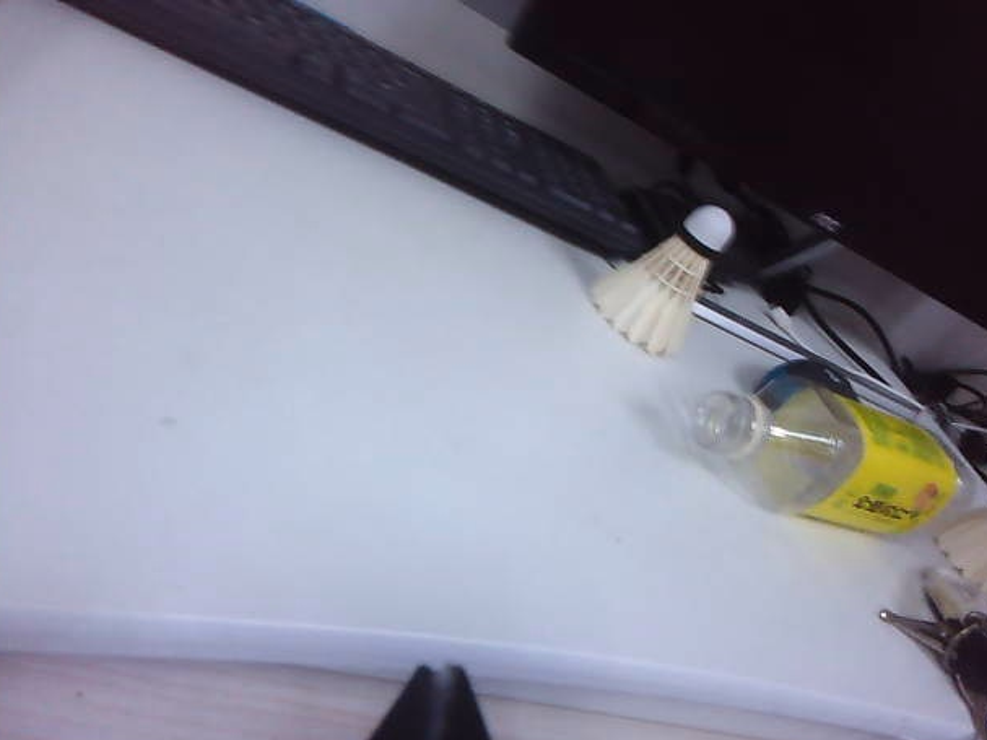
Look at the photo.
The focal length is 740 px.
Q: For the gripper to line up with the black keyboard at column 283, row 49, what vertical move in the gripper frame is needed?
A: up by 47 millimetres
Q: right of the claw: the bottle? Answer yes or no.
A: yes
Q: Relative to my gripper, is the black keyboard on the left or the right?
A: left
